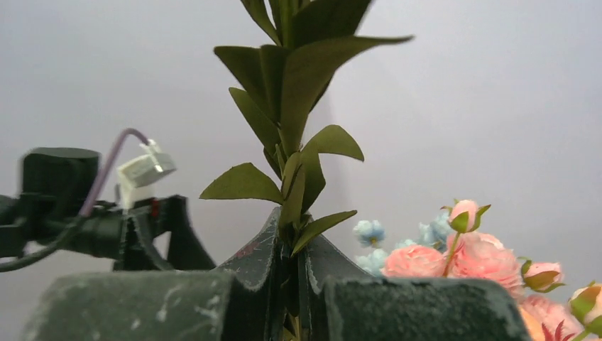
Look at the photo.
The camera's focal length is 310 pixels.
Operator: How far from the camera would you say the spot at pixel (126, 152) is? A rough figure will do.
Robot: Estimated at 27 in.
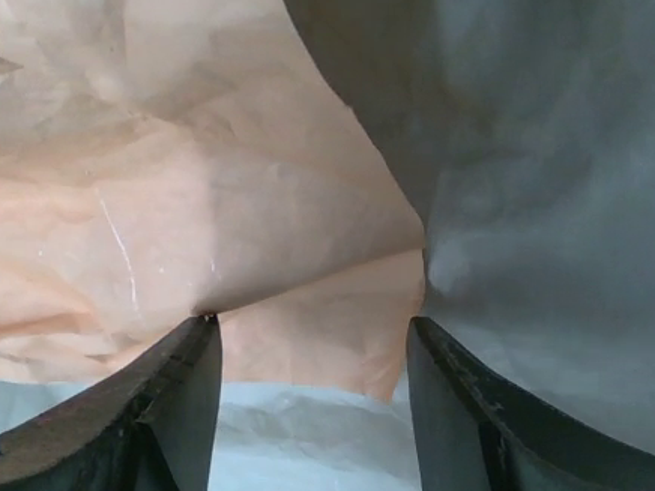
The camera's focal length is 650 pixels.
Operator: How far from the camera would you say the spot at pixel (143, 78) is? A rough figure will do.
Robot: Estimated at 6 in.
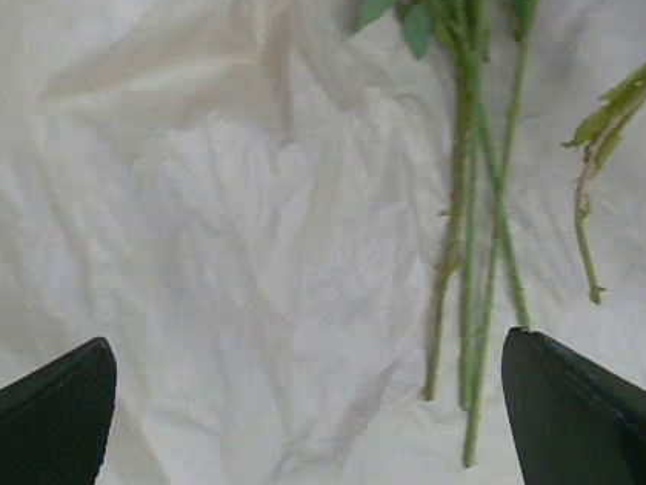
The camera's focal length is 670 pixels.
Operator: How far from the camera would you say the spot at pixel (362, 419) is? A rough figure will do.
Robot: Estimated at 14 in.
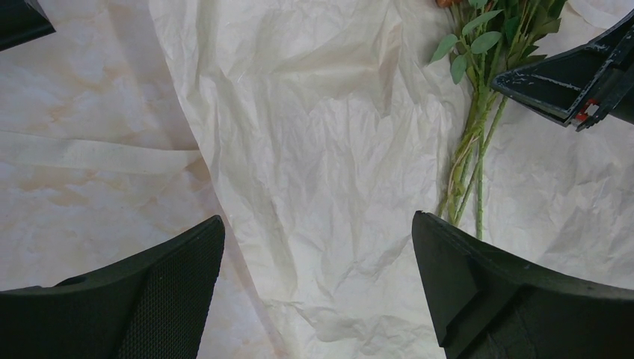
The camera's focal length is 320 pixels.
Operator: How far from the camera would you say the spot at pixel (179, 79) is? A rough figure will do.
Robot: Estimated at 9 in.
